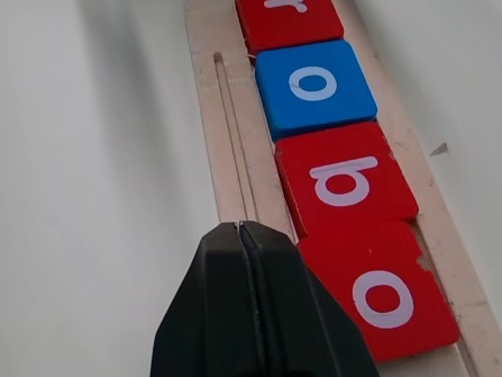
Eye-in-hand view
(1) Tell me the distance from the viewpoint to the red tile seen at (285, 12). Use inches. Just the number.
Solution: 6
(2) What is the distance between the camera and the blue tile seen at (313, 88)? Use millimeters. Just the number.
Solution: 130
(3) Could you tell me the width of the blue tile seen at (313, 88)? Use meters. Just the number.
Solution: 0.03
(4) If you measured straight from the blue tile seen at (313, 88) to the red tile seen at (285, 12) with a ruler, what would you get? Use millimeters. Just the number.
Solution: 32
